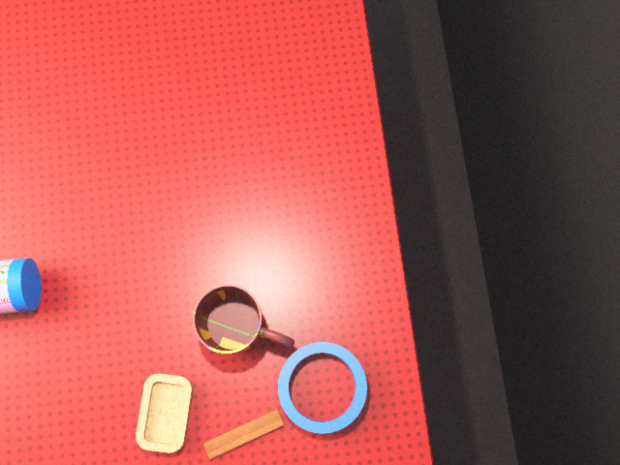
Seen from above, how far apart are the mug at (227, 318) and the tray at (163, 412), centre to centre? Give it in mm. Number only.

125

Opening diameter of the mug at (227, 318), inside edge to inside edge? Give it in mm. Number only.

70

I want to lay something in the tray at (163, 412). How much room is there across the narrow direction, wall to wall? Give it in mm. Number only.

36

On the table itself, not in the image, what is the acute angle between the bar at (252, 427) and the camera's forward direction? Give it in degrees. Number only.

64

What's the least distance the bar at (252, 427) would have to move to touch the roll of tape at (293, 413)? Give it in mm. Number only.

7

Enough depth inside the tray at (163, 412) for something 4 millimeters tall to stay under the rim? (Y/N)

Y

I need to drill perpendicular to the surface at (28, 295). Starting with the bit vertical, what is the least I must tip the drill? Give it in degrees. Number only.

90

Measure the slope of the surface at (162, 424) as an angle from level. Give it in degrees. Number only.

0

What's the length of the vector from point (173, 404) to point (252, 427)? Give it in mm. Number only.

93

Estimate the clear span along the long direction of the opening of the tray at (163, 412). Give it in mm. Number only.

66

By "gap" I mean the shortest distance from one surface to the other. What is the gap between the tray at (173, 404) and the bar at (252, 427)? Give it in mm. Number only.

21

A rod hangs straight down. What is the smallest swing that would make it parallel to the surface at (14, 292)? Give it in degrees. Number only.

66

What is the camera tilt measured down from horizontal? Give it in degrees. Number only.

78

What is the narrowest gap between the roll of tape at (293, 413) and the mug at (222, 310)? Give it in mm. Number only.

9

